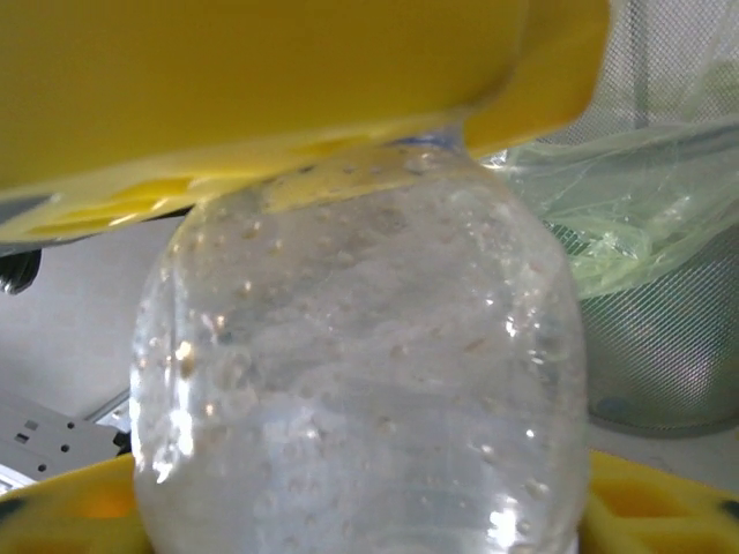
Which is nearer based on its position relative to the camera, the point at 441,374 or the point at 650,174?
the point at 441,374

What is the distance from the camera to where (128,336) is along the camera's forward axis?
660mm

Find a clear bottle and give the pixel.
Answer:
[359, 369]

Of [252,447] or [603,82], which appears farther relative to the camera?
[603,82]

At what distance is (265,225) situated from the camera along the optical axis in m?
0.07

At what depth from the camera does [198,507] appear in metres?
0.06

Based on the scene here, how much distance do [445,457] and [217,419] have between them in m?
0.03

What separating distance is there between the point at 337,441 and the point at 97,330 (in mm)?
687

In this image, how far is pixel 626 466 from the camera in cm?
7.4

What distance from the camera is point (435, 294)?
67 mm

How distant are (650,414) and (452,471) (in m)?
0.34

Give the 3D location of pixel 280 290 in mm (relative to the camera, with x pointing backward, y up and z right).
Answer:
(-67, -1, -13)

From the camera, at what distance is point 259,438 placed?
0.06m

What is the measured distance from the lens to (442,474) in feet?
0.20

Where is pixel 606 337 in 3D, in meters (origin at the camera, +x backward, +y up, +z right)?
(-0.275, -0.035, 0.145)

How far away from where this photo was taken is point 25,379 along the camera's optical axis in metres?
0.61

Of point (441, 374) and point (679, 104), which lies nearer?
point (441, 374)
